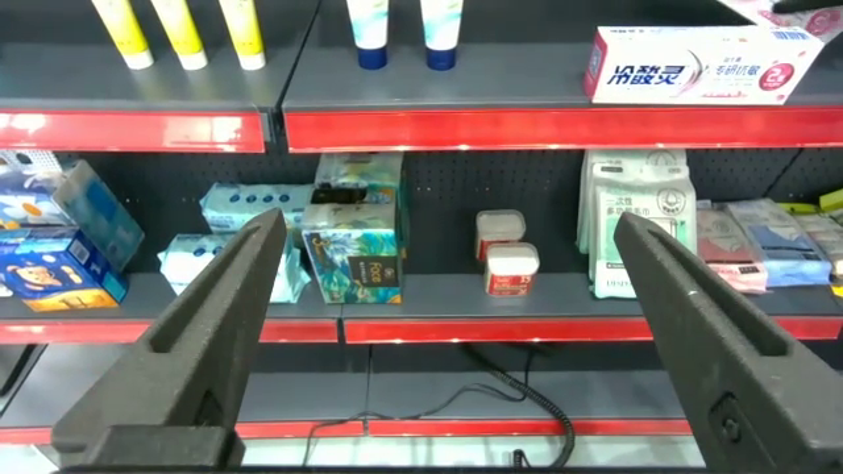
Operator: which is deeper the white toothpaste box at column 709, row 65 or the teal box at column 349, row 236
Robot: teal box
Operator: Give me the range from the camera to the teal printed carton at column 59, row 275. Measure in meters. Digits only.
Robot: 0.666
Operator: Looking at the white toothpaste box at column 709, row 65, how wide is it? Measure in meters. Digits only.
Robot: 0.068
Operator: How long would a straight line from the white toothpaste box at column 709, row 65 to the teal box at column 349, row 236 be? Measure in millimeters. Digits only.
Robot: 449
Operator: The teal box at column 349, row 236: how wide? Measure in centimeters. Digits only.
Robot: 13.0
